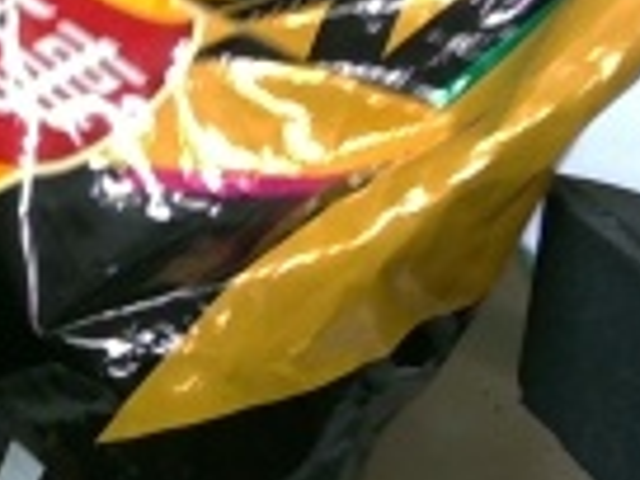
what depth is pixel column 308, row 341 at
(Unit: centimetres)
Answer:
In this image, the depth of pixel column 308, row 341 is roughly 9.4cm.
For this photo, is pixel column 534, row 454 or pixel column 63, row 261 closer to the camera?
Answer:
In the depth comparison of pixel column 534, row 454 and pixel column 63, row 261, the closer one is pixel column 63, row 261.
What distance separates pixel column 402, row 167 from the camera in centimetres?
Answer:
The camera is separated from pixel column 402, row 167 by 9.6cm.
What's the distance to pixel column 623, row 336 from the camera position in centimetres?
Answer:
The photo places pixel column 623, row 336 at a depth of 9.4cm.
Depth of pixel column 369, row 91 from the viewer in centimetres?
Answer:
The camera sees pixel column 369, row 91 at a depth of 10.3cm.
